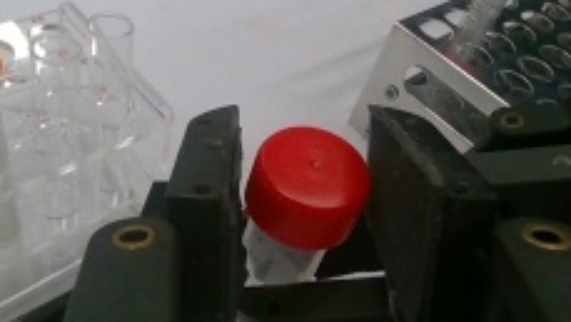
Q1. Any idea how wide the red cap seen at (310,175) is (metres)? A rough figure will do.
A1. The real width of the red cap seen at (310,175) is roughly 0.02 m.

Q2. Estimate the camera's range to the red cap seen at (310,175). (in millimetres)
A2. From the viewpoint of this photo, the red cap seen at (310,175) is 96 mm away.

